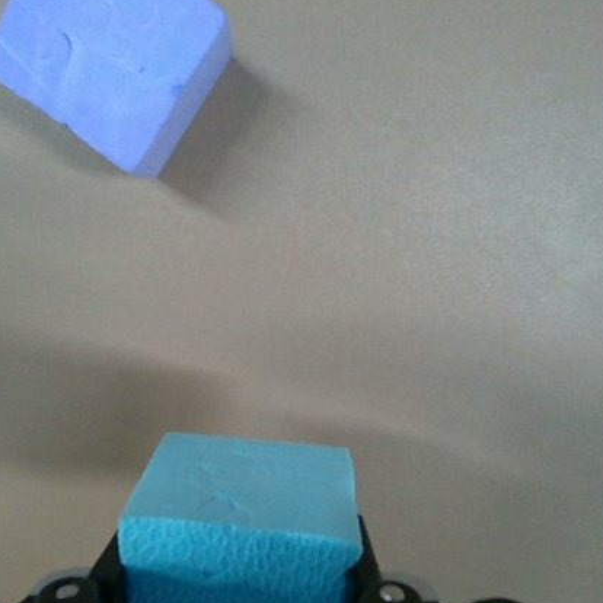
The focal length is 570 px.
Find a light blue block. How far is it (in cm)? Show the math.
Position in the image: (241, 544)
Edge pixels: (124, 561), (348, 569)
Apparent size = √((348 − 124)² + (569 − 561)²) = 224 px
Physical size ≈ 5.1 cm
Depth = focal length × physical size / apparent size = 570 × 5.1 / 224 = 13.0 cm
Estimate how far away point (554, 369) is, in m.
0.281
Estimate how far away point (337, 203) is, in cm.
25.2
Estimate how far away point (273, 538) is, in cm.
12.5
